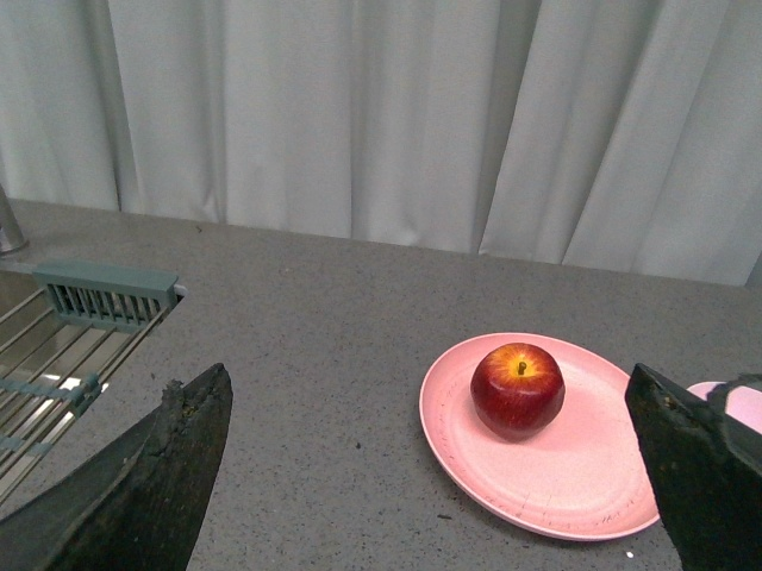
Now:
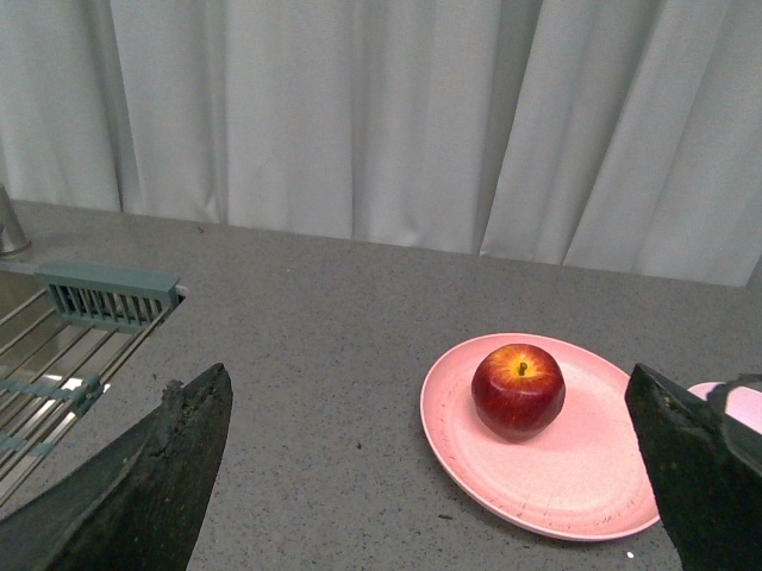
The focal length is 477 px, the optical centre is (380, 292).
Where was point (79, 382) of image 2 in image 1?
[77, 382]
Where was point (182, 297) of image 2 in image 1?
[181, 297]
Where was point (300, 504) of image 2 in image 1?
[299, 504]
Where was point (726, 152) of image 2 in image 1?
[726, 151]
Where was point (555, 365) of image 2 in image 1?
[554, 365]
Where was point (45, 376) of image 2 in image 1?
[43, 376]
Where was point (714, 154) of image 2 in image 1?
[714, 152]
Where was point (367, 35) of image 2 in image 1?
[366, 33]
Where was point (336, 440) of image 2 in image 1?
[335, 440]
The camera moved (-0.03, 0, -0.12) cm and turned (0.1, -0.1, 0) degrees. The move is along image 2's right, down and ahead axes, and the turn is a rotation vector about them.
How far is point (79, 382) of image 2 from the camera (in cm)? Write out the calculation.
Same point in image 1: (77, 382)
Lens distortion: small
Without the rotation = (77, 382) rotated by (-0.1, 0.1, 0) degrees = (78, 383)
Parallax in x = 78 − 79 = -1 px, too small to triangulate
Depth by eye ≈ 57.2 cm
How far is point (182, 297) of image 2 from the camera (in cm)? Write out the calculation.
Same point in image 1: (181, 297)
Lens distortion: small
Without the rotation = (181, 297) rotated by (-0.1, 0.1, 0) degrees = (182, 298)
Parallax in y = 298 − 297 = 1 px, too small to triangulate
Depth by eye ≈ 64.8 cm
